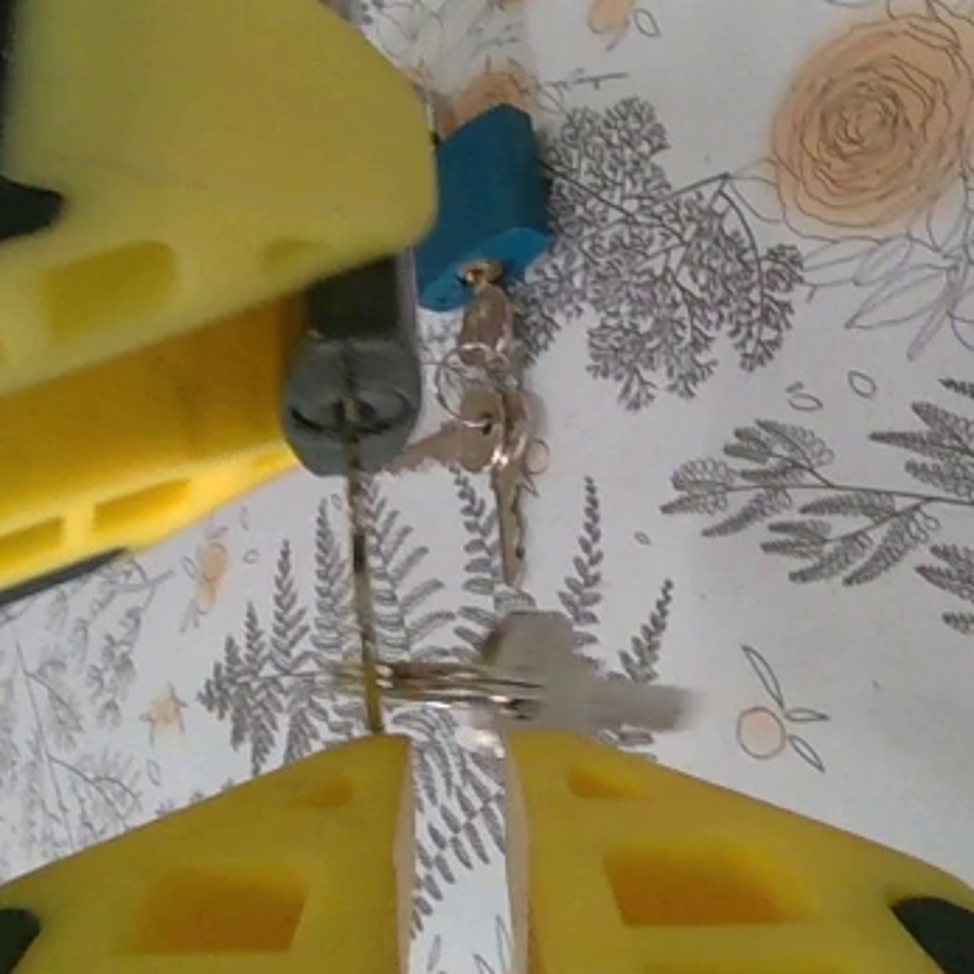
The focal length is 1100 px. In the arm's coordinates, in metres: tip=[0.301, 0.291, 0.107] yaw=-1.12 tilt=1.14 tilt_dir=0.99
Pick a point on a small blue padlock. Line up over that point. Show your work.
Small blue padlock: at (481, 203)
Going straight down, the gripper lands at: (963, 817)
Error right in the image ≈ -0.069 m
Error up in the image ≈ 0.129 m
Image right, in the arm's axes = (cos(yaw), sin(yaw)) = (cos(-1.12), sin(-1.12)) = (0.436, -0.900)
Image up, in the arm's axes = (-sin(yaw), cos(yaw)) = (0.900, 0.436)
Move = error right × image right + error up × image up = -0.069 × (0.436, -0.900) + 0.129 × (0.900, 0.436) = (0.086, 0.118) m
New position = tip + move = (0.301, 0.291) + (0.086, 0.118) = (0.387, 0.409) m
Length of the move = √(0.086² + 0.118²) = 0.146 m
Already lined up (within 0.02 m)? 0.146 ≥ 0.02, so no
